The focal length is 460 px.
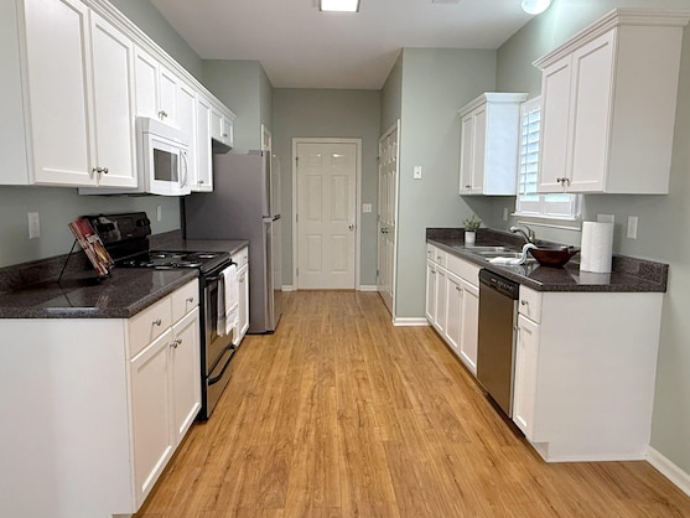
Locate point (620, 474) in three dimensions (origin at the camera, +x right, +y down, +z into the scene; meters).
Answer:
(1.34, 1.05, 2.22)

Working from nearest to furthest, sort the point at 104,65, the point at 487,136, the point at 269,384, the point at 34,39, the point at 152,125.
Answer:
the point at 34,39
the point at 104,65
the point at 152,125
the point at 269,384
the point at 487,136

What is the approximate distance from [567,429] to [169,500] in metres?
1.93

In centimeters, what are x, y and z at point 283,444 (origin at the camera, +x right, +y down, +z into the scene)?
(-33, 100, 249)

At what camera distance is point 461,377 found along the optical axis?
3420 mm

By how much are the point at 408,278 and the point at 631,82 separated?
9.33ft

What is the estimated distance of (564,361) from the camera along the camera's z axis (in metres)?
2.27

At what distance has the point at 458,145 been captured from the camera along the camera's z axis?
453cm

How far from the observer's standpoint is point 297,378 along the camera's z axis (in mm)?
3382

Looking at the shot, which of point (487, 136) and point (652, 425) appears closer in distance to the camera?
point (652, 425)

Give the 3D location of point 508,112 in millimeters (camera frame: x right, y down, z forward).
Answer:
(1379, -1238, 3823)

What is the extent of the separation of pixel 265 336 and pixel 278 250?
184 cm

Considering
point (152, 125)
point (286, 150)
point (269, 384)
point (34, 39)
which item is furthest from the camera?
point (286, 150)

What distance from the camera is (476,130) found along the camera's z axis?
406 cm

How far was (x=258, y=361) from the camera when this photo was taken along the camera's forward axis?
12.2ft

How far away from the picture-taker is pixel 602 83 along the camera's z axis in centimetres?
223

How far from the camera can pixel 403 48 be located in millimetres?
4423

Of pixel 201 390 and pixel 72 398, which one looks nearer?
pixel 72 398

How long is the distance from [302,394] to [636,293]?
2.07 m

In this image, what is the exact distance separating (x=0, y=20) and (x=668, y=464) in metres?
3.29

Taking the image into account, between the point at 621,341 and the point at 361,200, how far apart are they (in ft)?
14.9

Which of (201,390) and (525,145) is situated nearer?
(201,390)

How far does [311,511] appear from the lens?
1.97 metres
